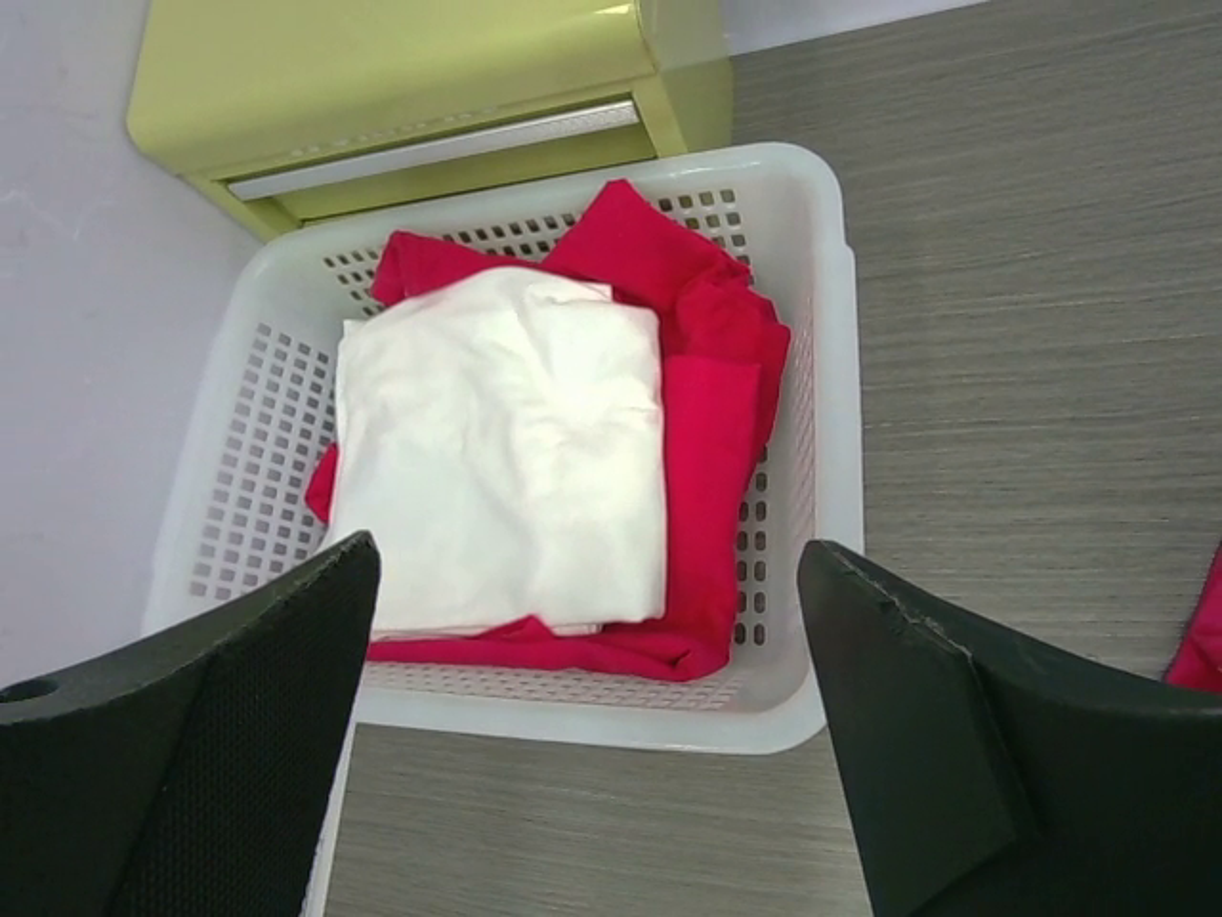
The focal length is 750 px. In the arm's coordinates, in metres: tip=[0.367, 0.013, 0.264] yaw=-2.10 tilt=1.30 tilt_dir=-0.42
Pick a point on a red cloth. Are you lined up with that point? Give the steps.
Red cloth: at (722, 335)
Spot straight below the gripper: (758, 676)
Gap right in the picture: about -0.002 m
Gap up in the picture: about 0.164 m
Picture right, in the arm's axes = (cos(yaw), sin(yaw)) = (cos(-2.10), sin(-2.10)) = (-0.505, -0.863)
Picture up, in the arm's axes = (-sin(yaw), cos(yaw)) = (0.863, -0.505)
Move = gap right * picture right + gap up * picture up = -0.002 * (-0.505, -0.863) + 0.164 * (0.863, -0.505) = (0.143, -0.081) m
Goal = tip + move = (0.367, 0.013) + (0.143, -0.081) = (0.510, -0.068) m
Distance to move = sqrt(0.143^2 + (-0.081)^2) = 0.164 m
Lined up (within 0.02 m)? 0.164 >= 0.02, so no
